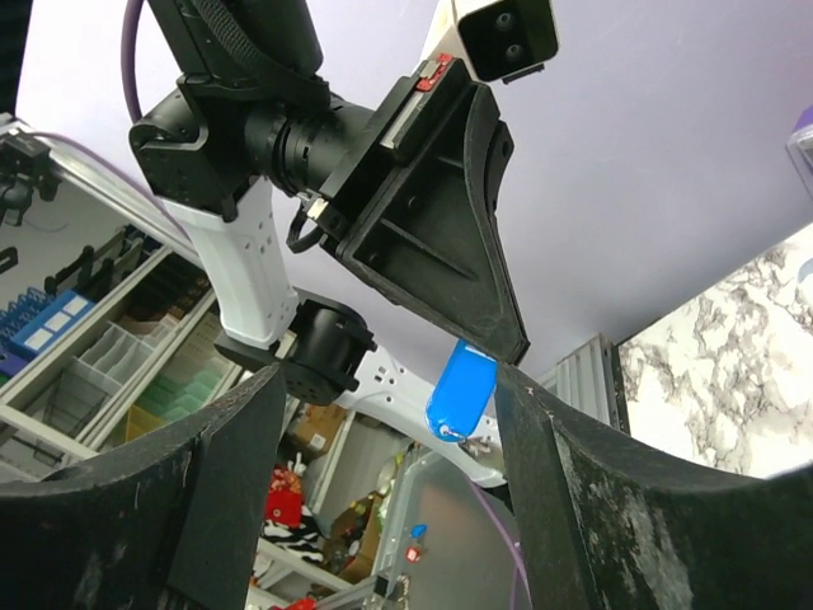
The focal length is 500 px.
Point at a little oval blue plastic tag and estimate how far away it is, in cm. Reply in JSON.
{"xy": [466, 384], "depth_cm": 19.5}
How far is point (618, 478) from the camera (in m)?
0.065
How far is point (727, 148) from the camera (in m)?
0.573
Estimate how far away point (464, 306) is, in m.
0.202
